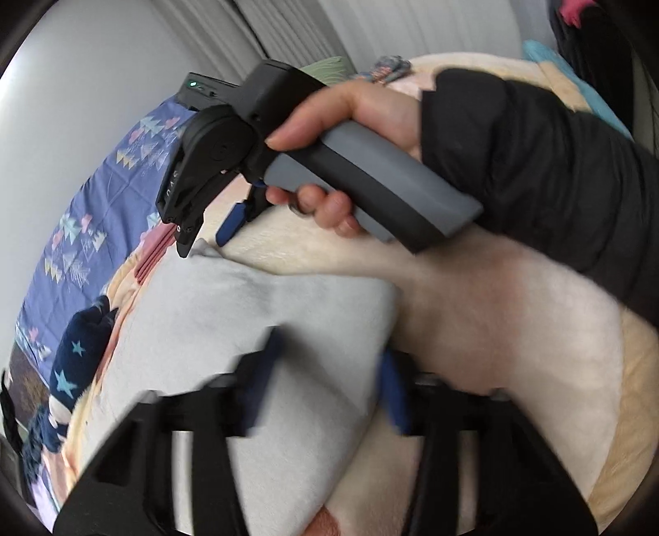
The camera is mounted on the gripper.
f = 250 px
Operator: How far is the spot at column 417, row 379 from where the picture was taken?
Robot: 7.8 cm
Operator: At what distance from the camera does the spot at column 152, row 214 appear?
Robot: 81.9 cm
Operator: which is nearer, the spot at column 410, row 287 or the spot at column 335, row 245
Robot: The spot at column 410, row 287
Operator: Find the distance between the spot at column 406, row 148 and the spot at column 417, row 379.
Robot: 10.6 cm
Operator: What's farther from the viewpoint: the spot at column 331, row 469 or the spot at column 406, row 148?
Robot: The spot at column 406, row 148
